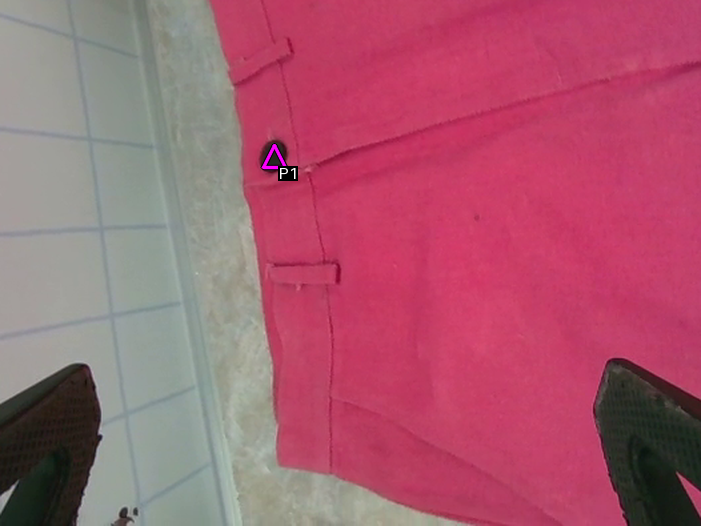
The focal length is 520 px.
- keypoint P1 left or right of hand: left
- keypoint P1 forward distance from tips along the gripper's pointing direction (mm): 247
